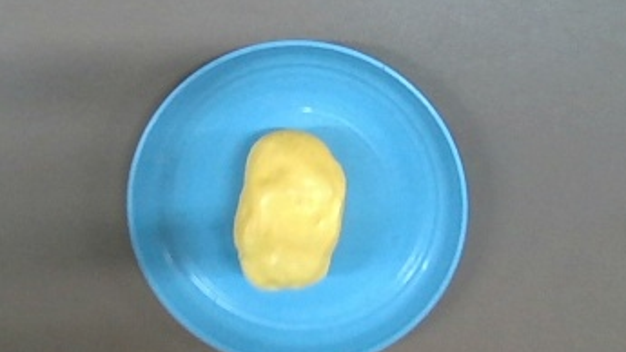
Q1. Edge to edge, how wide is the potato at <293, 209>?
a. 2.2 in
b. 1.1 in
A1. a

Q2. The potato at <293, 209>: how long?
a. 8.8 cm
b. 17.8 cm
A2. a

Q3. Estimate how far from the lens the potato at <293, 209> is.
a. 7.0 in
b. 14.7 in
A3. b

